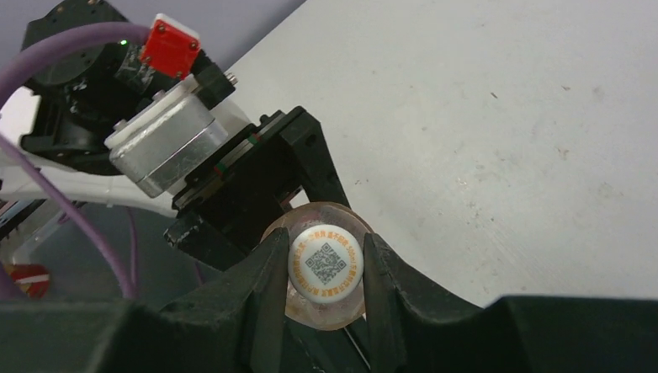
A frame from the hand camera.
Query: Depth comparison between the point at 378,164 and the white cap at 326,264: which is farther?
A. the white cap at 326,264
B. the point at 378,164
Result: B
